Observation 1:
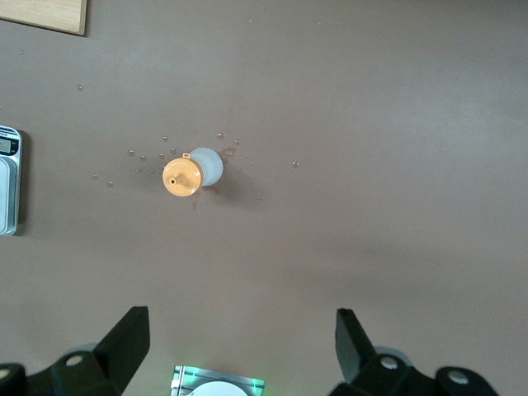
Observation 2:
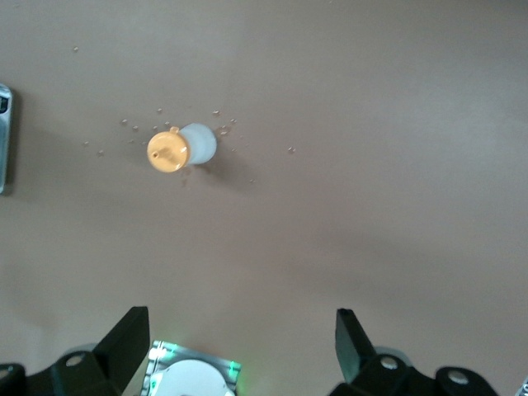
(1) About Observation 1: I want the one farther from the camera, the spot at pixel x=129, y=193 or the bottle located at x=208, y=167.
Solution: The spot at pixel x=129, y=193
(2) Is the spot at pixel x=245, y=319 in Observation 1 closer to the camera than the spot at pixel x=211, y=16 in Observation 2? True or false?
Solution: False
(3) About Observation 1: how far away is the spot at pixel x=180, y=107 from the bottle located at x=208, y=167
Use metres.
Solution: Approx. 0.153 m
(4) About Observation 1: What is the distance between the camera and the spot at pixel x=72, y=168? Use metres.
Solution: Approx. 0.594 m
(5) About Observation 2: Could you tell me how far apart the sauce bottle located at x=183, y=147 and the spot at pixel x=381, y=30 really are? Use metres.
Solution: Approx. 0.375 m
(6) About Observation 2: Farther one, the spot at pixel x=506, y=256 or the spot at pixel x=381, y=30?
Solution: The spot at pixel x=506, y=256
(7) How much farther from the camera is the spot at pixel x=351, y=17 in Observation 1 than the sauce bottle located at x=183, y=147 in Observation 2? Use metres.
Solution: 0.125 m
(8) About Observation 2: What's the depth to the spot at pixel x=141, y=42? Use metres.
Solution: Approx. 0.536 m
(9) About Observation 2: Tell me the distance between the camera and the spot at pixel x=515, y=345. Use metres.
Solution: Approx. 0.642 m
